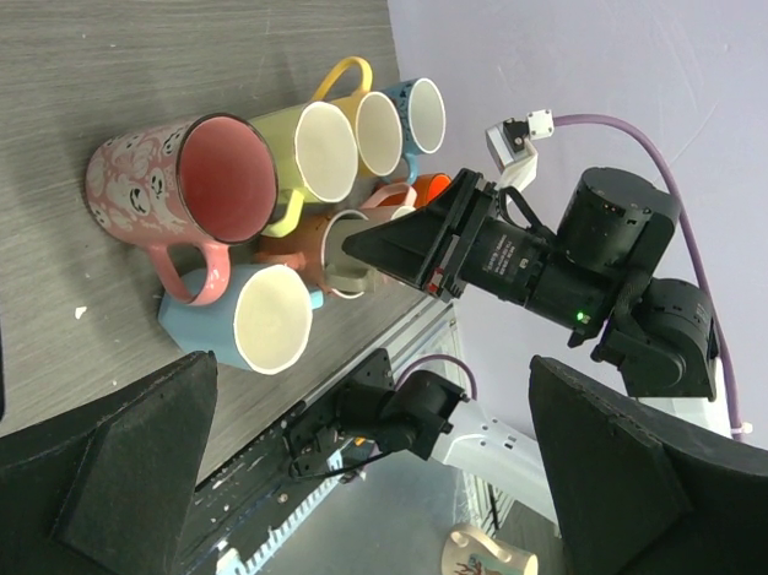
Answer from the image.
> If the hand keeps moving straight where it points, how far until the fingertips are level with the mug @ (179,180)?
Looks like 0.182 m.
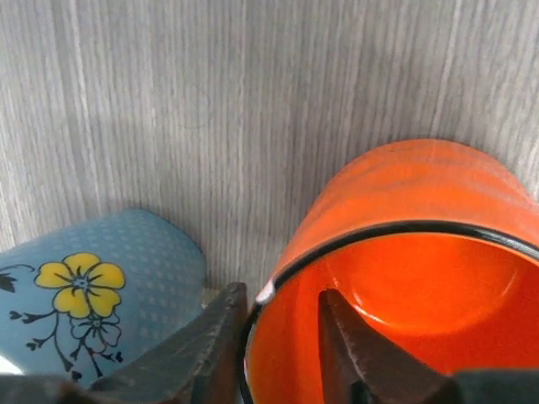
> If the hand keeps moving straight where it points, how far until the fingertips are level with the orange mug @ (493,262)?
Looks like 0.023 m.
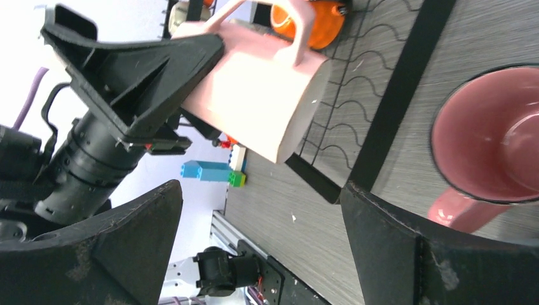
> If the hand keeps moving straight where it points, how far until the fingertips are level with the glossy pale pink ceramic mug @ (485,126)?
Looks like 0.074 m.
